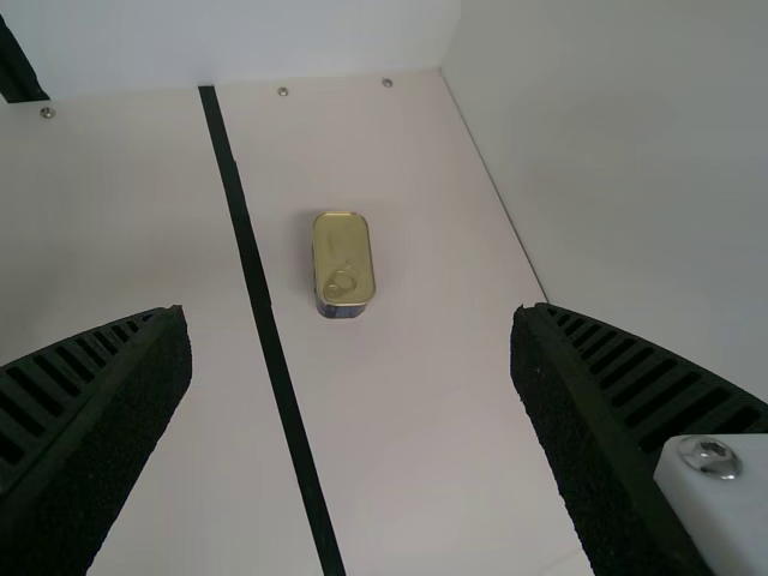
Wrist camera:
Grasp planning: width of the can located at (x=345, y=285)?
5.5 cm
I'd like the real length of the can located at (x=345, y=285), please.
10.7 cm
